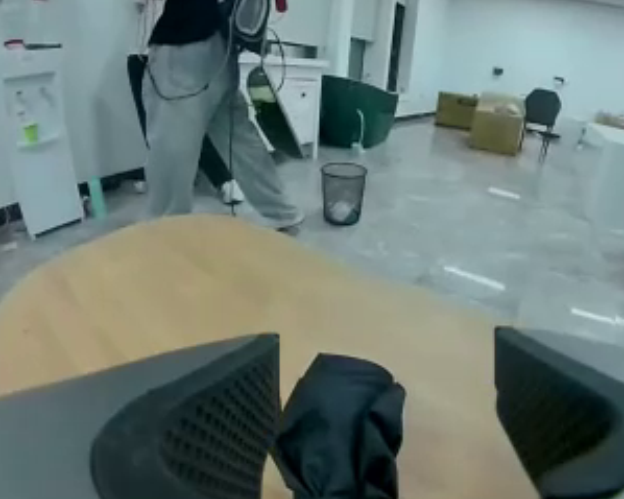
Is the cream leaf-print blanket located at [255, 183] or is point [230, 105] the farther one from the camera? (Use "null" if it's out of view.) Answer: null
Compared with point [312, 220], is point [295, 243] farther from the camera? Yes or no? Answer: No
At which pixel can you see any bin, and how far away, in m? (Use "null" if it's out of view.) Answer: [341, 191], 1.4 m
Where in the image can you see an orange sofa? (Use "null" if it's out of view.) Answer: null
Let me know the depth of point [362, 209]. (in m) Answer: 1.7
